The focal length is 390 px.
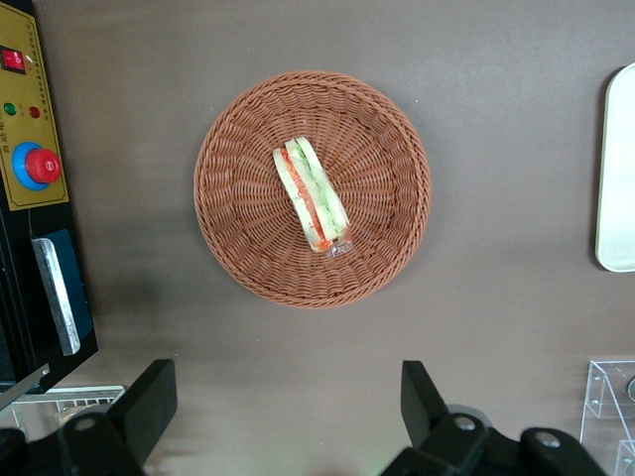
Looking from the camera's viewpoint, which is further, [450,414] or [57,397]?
[57,397]

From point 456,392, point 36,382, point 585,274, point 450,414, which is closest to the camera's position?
point 450,414

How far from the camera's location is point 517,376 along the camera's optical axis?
58.6 centimetres

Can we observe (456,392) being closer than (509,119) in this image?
No

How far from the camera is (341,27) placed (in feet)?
1.553

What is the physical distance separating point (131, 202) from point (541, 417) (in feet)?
2.314

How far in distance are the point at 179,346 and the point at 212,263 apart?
155 mm

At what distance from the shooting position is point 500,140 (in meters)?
0.496

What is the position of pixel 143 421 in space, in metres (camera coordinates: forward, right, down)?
(0.121, -0.056, 0.057)

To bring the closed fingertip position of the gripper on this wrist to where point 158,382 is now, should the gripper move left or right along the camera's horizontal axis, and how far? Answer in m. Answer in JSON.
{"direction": "left", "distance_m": 0.044}

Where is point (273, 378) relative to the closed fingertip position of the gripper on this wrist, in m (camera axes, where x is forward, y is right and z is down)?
(0.450, -0.063, 0.163)

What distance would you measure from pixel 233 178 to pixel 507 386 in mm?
516

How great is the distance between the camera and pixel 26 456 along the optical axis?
0.325 ft

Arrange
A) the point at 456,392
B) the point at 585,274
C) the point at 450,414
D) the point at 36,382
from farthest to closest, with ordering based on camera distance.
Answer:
the point at 456,392, the point at 585,274, the point at 36,382, the point at 450,414

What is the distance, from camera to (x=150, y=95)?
0.509 meters

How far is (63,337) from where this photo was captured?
1.618 ft

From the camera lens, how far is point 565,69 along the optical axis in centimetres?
47.0

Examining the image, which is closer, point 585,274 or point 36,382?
point 36,382

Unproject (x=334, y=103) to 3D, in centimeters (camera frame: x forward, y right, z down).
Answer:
(47.7, 1.8, -17.3)

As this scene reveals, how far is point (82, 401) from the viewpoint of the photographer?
631 mm

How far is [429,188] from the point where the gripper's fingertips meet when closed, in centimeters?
35.2

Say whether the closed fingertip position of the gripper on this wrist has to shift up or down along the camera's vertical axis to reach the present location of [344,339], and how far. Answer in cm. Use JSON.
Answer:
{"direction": "down", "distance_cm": 9.5}

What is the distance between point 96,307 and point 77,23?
40.0 cm

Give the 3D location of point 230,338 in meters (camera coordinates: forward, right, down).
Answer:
(0.599, -0.140, 0.149)

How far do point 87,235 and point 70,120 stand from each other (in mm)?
163

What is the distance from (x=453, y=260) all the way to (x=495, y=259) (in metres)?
0.058

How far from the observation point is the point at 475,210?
1.715 feet
